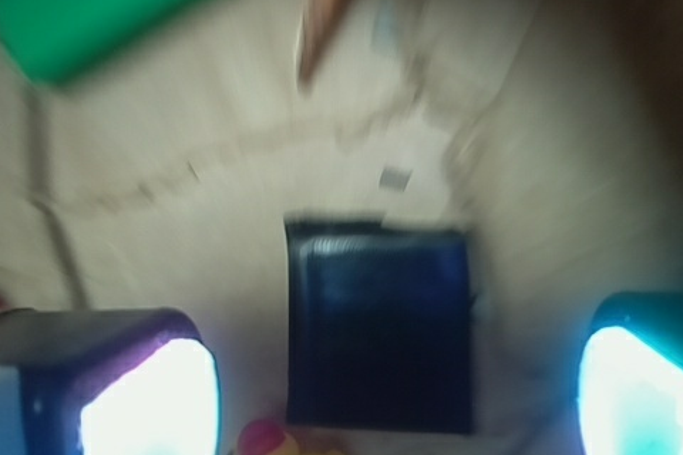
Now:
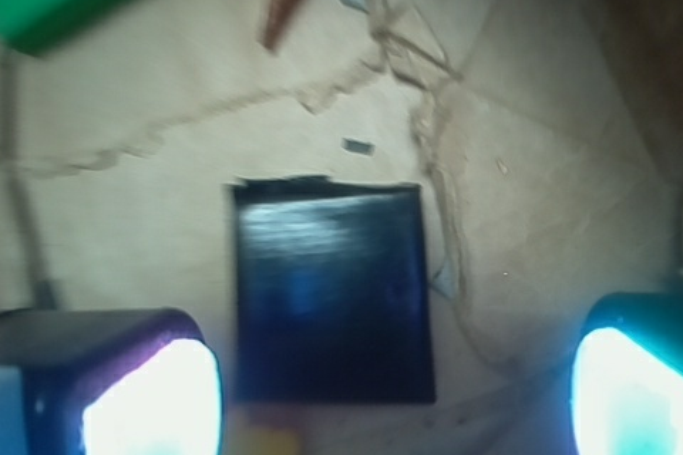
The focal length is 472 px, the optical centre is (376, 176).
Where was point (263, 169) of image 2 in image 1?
[301, 202]
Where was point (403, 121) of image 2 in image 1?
[437, 154]
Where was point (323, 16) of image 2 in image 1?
[357, 54]
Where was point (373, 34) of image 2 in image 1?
[406, 72]
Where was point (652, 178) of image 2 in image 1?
[674, 206]
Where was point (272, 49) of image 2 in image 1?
[307, 84]
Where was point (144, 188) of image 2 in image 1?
[183, 223]
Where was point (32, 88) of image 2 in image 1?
[64, 124]
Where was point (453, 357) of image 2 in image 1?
[489, 381]
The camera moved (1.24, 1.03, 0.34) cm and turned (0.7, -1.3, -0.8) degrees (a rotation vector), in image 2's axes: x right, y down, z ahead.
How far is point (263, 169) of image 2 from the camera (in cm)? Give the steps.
In image 1: (301, 202)
Lens distortion: small
With the camera's turn undone = (301, 202) rotated by (-0.7, 1.3, 0.8) degrees = (311, 207)
Parallax in x = 311 − 263 = 48 px
Pixels from centre = 311 − 376 = -65 px
Depth = (focal length × move right − pixels from centre × move ahead) / parallax = (472 × 1.24 − (-65) × 0.34) / 48 = (585.28 − (-22.1)) / 48 = 607.38 / 48 = 12.7 cm
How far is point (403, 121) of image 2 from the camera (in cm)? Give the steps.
In image 1: (437, 154)
Lens distortion: small
With the camera's turn undone = (437, 154) rotated by (-0.7, 1.3, 0.8) degrees = (448, 161)
Parallax in x = 448 − 403 = 45 px
Pixels from centre = 448 − 376 = 72 px
Depth = (focal length × move right − pixels from centre × move ahead) / parallax = (472 × 1.24 − 72 × 0.34) / 45 = (585.28 − 24.48) / 45 = 560.8 / 45 = 12.5 cm
